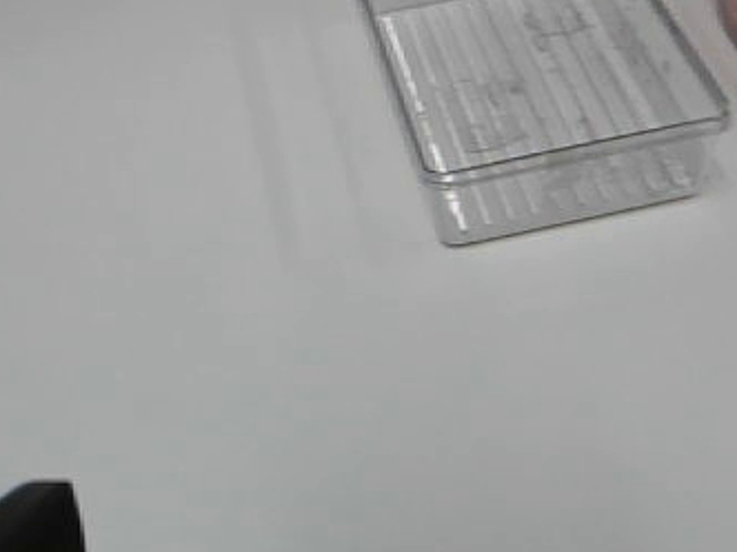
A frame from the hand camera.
(1) how far away is the spot at (462, 218) from the spot at (700, 142)
Use meters.
Solution: around 0.105 meters
(2) Give me the depth of the spot at (427, 9). Use meters.
Solution: around 0.585 meters
(3) Depth-wise, the spot at (58, 123) or the spot at (627, 142): which comes first?
Solution: the spot at (627, 142)
(4) Tell me the distance from the viewpoint to the spot at (462, 218). Use meters.
Solution: around 0.465 meters
(5) Please determine whether the spot at (400, 513) is closer to the camera than the spot at (700, 142). Reply YES or NO.
Solution: YES
